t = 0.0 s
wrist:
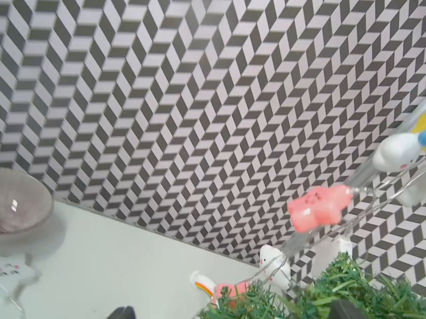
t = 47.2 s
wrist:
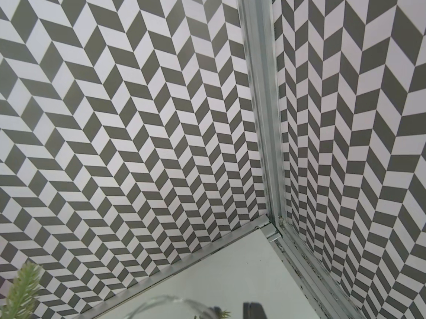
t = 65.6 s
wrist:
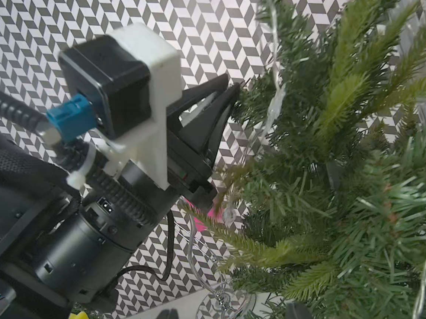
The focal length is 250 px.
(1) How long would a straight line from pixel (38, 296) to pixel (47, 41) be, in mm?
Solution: About 628mm
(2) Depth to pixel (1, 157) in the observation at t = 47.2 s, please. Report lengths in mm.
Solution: About 308mm
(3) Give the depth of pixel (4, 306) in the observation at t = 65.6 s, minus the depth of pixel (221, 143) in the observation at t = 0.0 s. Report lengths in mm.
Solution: -403mm
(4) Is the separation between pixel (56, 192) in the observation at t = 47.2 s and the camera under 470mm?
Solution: Yep
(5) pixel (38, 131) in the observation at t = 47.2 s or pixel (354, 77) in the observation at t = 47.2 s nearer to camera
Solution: Pixel (354, 77) in the observation at t = 47.2 s
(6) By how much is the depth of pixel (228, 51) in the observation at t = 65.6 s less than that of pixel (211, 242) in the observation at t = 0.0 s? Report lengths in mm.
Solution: 157mm
